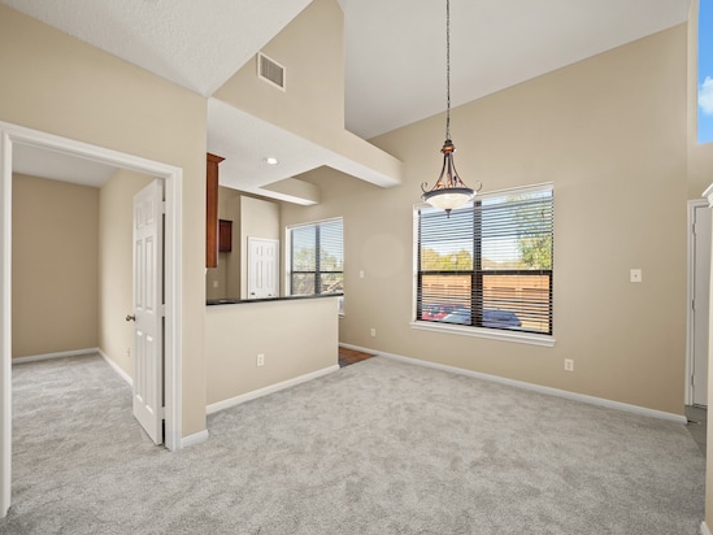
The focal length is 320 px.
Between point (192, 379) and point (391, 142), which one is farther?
point (391, 142)

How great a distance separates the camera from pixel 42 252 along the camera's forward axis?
4.76 meters

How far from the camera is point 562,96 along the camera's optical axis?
3.42 m

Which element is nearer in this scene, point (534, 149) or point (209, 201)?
point (209, 201)

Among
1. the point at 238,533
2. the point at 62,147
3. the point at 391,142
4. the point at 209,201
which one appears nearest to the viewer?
the point at 238,533

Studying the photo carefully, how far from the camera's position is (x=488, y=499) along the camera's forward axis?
180cm

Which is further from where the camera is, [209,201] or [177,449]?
[209,201]

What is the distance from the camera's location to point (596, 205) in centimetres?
321

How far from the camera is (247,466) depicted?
211 centimetres

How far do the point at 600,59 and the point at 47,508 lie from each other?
18.0ft

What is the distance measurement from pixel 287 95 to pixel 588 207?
3138 mm

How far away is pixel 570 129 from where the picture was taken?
3371 mm

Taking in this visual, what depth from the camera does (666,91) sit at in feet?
9.44

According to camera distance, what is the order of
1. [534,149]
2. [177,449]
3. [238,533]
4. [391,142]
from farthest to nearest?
[391,142], [534,149], [177,449], [238,533]

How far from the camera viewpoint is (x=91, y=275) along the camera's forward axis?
5.12 m

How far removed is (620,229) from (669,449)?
6.17ft

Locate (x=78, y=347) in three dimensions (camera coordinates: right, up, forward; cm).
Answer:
(-426, -123, 499)

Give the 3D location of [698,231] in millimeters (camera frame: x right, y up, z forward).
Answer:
(3066, 318, 2868)

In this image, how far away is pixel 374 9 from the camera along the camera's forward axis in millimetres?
3095

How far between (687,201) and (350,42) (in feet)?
11.8

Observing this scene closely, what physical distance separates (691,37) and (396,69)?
2.61m

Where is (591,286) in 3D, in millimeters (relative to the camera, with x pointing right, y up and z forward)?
(2378, -193, 3237)

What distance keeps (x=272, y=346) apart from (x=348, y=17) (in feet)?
11.5
